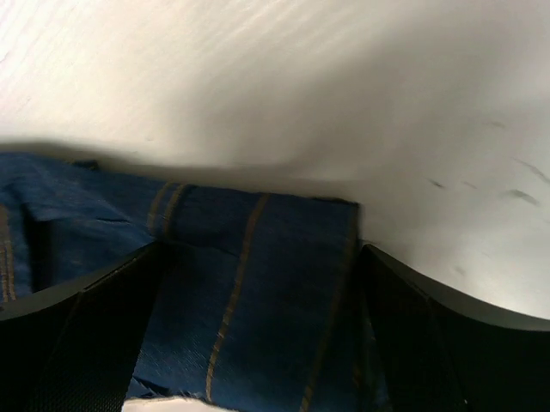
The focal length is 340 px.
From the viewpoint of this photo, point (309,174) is 6 inches away.
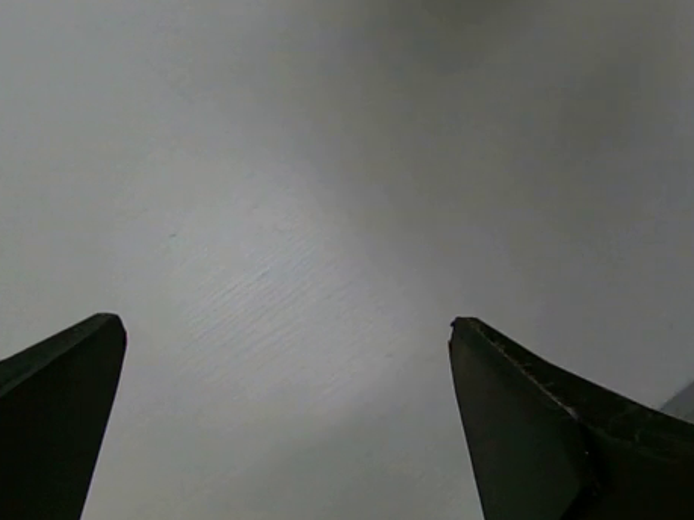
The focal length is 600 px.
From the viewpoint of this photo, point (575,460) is 3 inches away.
